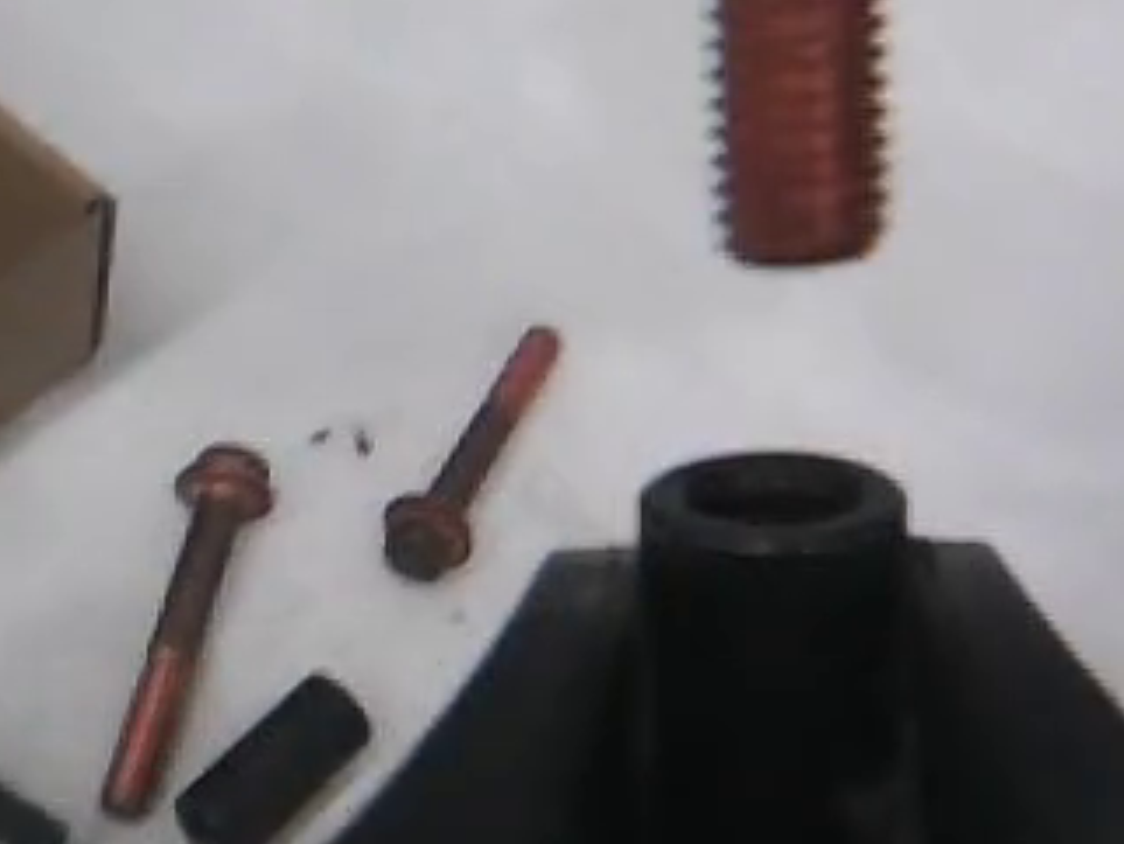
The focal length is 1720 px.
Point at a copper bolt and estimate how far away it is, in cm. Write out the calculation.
Position in the image: (229, 485)
Endpoints: (101, 800), (242, 449)
Span in the image = sqrt((242 - 101)^2 + (800 - 449)^2) = 378 px
Real span: about 7.2 cm
Depth = focal length * real span / span in the image = 1720 * 7.2 / 378 = 32.8 cm
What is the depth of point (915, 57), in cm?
54.0
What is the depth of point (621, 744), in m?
0.10
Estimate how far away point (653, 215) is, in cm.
46.3
